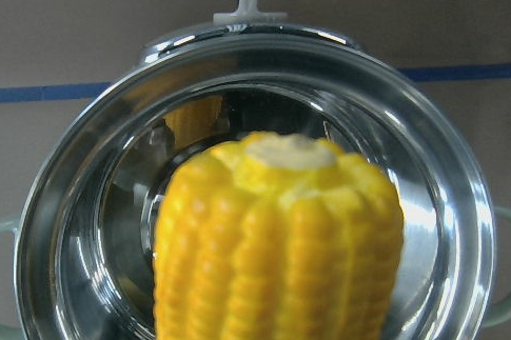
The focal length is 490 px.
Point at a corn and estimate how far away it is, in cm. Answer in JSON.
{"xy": [279, 237], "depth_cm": 8.5}
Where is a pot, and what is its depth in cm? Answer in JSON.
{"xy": [211, 84], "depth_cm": 22.8}
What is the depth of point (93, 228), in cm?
28.8
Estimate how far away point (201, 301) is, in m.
0.09
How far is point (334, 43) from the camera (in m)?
0.22
